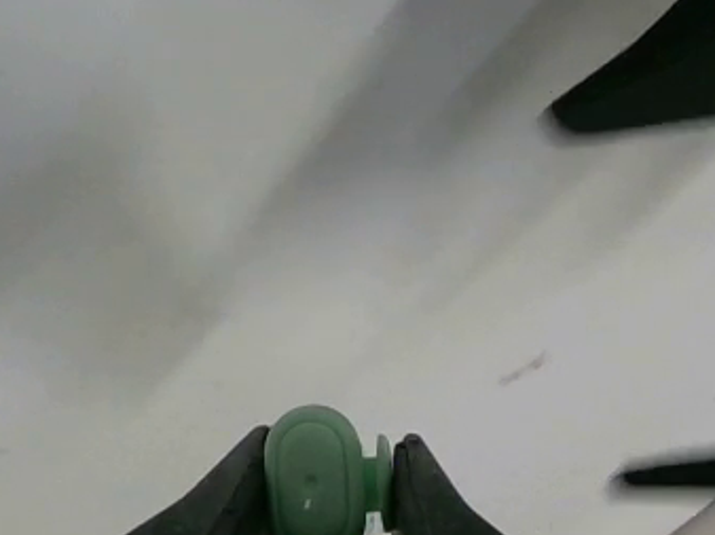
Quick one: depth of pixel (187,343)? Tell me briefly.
Pixel (187,343) appears at a camera distance of 29.7 centimetres.
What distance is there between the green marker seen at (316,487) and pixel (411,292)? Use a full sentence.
distance from the green marker seen at (316,487) to pixel (411,292) is roughly 20.6 centimetres
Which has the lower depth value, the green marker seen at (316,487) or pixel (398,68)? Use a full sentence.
Checking the green marker seen at (316,487) against pixel (398,68), the one with less depth is the green marker seen at (316,487).
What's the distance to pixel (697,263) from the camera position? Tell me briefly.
The photo places pixel (697,263) at a depth of 39.2 centimetres.
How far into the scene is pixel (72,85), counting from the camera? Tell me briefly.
Pixel (72,85) has a depth from the camera of 22.4 centimetres.
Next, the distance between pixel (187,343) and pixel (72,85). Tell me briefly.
The distance of pixel (187,343) from pixel (72,85) is about 10.6 centimetres.
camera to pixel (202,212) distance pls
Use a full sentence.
The estimated depth of pixel (202,212) from the camera is 26.5 centimetres.
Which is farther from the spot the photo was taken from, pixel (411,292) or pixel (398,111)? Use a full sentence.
Of pixel (411,292) and pixel (398,111), the one with the larger depth is pixel (411,292).
